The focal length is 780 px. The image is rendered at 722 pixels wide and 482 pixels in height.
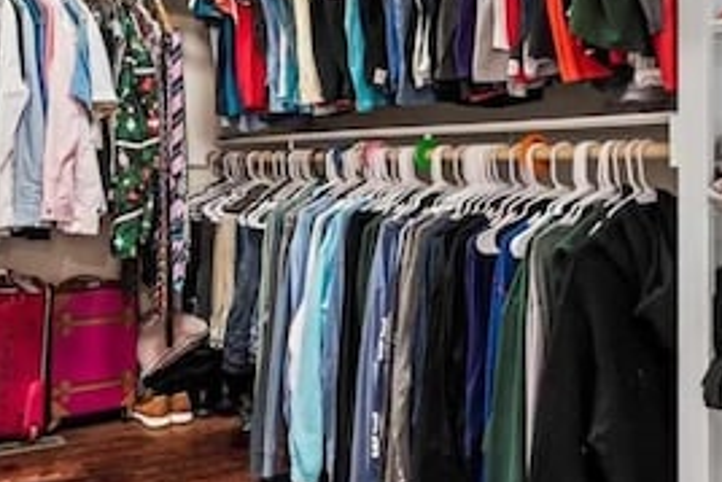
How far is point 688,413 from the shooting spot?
1320mm

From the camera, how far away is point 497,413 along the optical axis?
151 centimetres

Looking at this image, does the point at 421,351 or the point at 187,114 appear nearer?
the point at 421,351

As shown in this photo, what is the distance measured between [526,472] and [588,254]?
1.34ft

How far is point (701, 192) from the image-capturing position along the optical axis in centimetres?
125

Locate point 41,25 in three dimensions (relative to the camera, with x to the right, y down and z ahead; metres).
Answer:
(-1.10, -0.75, 2.60)

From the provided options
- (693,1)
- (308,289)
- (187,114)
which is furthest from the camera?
(187,114)

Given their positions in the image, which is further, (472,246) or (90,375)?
(90,375)

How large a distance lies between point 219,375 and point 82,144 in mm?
1045

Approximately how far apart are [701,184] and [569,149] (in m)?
0.46

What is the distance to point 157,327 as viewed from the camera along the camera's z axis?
3072mm

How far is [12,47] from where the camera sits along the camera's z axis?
251cm

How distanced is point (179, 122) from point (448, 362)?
1.65m

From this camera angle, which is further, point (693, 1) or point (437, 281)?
point (437, 281)

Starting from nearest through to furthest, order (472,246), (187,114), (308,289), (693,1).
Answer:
1. (693,1)
2. (472,246)
3. (308,289)
4. (187,114)

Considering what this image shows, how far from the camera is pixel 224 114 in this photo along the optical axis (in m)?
2.82

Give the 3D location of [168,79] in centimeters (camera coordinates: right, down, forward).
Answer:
(-72, -61, 285)

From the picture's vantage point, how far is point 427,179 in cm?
206

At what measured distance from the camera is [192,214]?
9.54 ft

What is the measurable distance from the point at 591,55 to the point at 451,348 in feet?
2.14

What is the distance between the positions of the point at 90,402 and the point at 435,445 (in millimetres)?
1738

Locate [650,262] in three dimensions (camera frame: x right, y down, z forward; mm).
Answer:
(526, 34, 1422)

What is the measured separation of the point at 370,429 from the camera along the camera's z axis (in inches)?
70.2
